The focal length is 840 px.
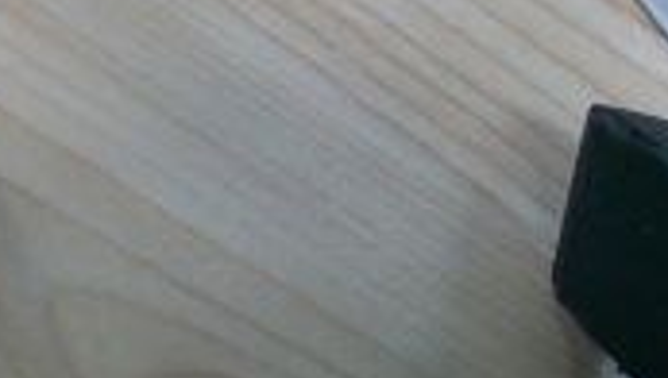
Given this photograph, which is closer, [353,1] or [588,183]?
[588,183]

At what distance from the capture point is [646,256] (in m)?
0.085

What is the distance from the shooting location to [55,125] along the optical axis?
0.105 metres

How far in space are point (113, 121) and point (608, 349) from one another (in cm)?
6.2

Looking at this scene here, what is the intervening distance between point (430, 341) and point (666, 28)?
0.059 m

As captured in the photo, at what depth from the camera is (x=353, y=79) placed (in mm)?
117

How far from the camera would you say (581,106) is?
0.398 ft

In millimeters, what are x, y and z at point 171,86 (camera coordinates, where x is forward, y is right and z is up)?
(111, -22, 14)

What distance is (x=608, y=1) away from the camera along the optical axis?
0.129 m

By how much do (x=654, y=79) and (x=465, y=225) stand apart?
36mm

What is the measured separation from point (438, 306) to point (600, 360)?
0.019 m

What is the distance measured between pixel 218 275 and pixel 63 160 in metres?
0.025

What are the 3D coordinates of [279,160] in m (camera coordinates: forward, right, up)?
(0.110, -0.007, 0.004)

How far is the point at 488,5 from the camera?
0.412 feet

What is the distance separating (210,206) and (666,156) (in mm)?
50

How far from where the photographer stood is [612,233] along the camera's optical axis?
8.9cm

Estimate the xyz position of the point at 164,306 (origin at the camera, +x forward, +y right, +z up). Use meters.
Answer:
(0.099, -0.020, -0.014)

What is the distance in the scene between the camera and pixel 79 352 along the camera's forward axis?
95 mm

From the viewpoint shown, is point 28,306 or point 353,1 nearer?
point 28,306

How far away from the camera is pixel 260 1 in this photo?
0.389ft
